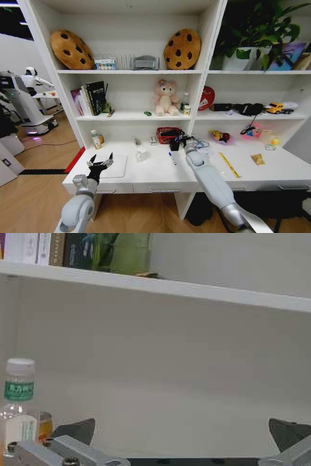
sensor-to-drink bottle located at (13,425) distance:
54 centimeters
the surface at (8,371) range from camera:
55 centimeters
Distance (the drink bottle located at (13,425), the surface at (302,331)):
56 centimeters
